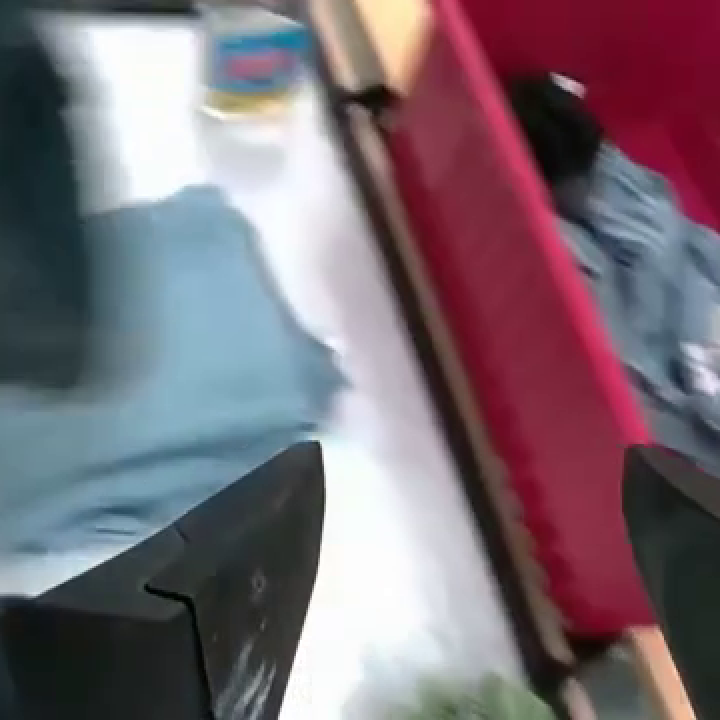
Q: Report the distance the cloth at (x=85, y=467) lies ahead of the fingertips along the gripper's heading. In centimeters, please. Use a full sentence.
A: To be level with the cloth at (x=85, y=467), the gripper must still advance 29.1 cm.
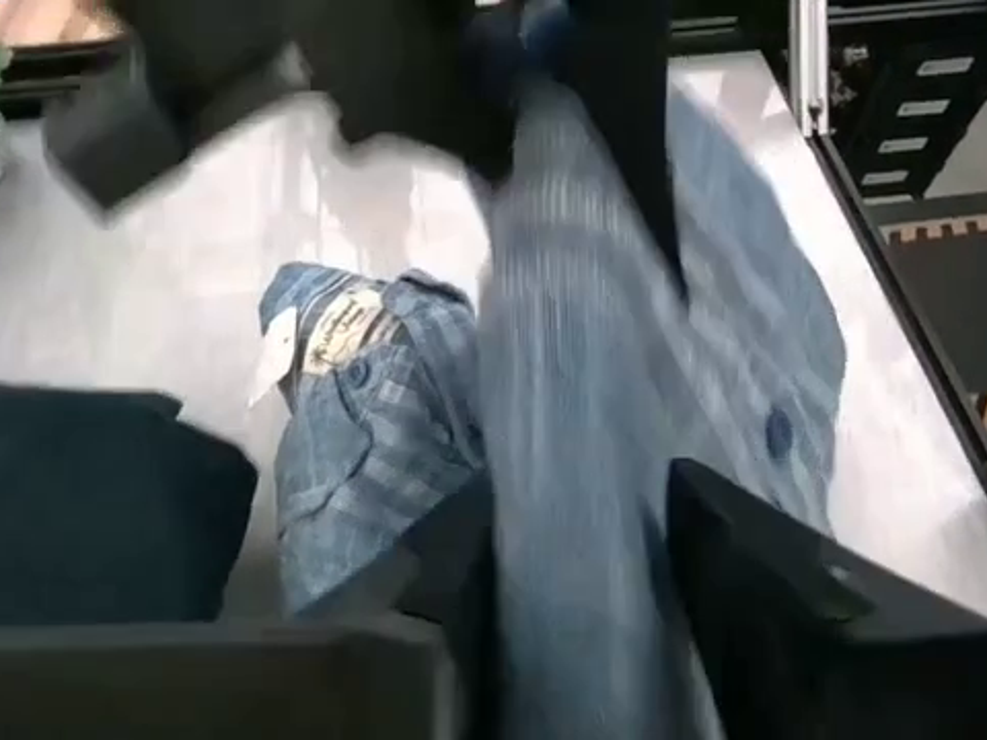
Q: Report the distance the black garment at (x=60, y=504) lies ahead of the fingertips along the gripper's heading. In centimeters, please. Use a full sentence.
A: To be level with the black garment at (x=60, y=504), the gripper must still advance 13.0 cm.
